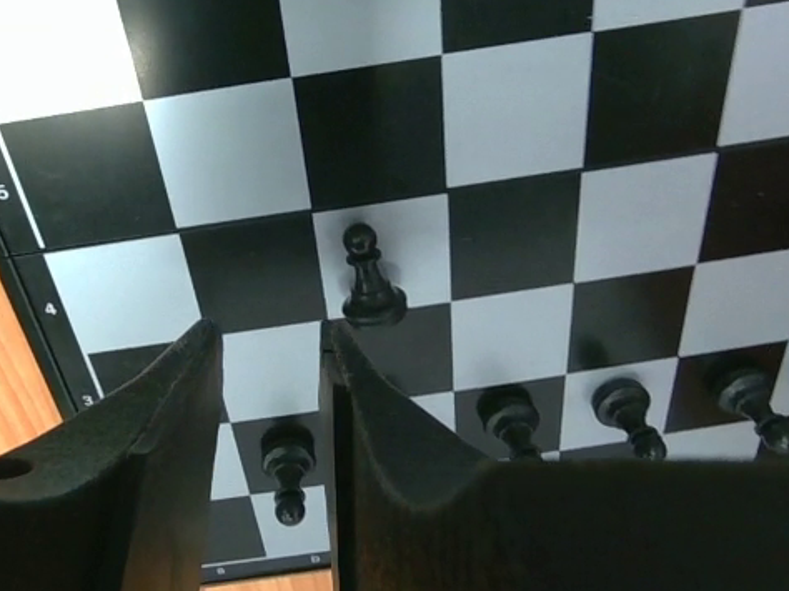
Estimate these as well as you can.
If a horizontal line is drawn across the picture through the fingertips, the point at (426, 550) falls below it.
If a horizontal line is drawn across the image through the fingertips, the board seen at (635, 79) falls above it.
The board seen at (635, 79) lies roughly 9.6 centimetres from the fingertips.
